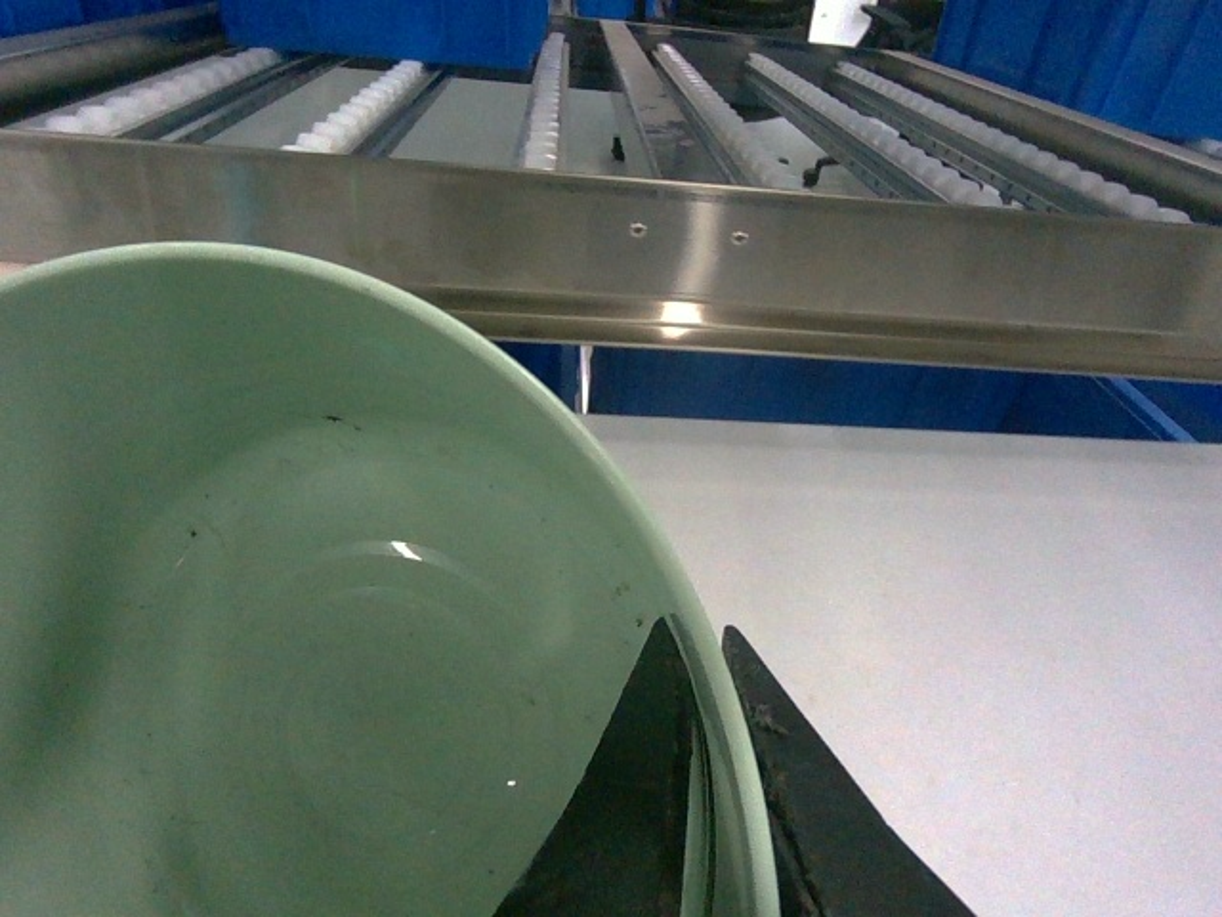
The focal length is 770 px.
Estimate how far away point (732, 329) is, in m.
0.48
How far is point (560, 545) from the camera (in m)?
0.10
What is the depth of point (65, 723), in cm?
10.9
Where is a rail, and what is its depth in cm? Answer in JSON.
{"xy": [764, 270], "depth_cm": 45.7}
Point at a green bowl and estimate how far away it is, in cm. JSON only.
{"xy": [287, 633], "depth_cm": 11.6}
